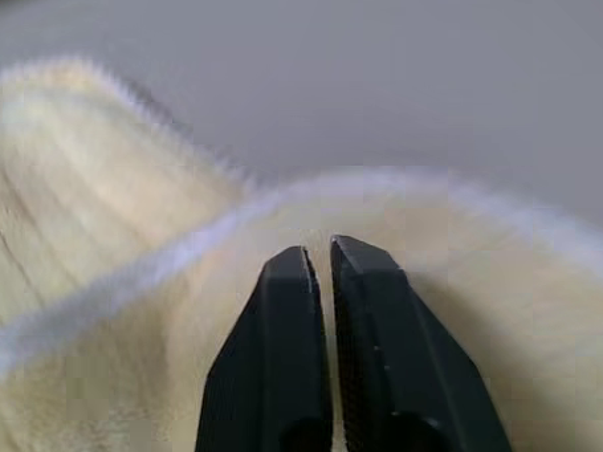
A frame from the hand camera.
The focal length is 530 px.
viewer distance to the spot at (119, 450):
9 cm
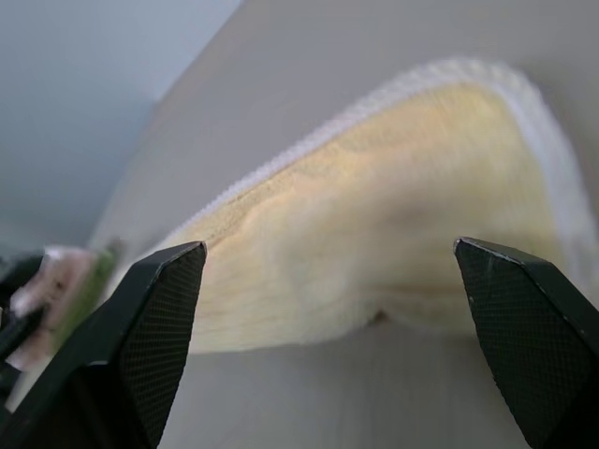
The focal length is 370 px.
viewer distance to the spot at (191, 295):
9 cm
